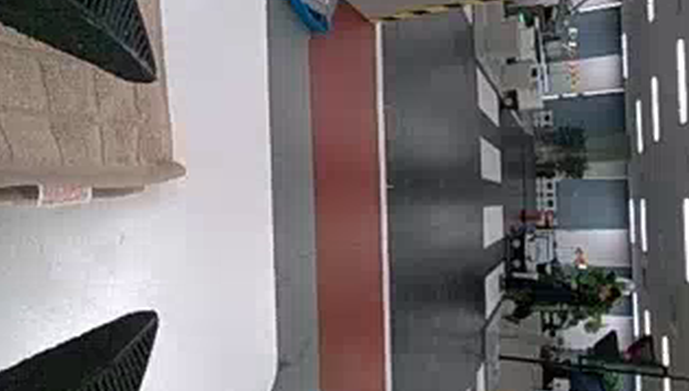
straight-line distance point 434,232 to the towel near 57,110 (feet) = 13.1
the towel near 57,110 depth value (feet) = 0.8
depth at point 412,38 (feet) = 12.1
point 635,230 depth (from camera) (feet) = 40.4
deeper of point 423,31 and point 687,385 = point 687,385
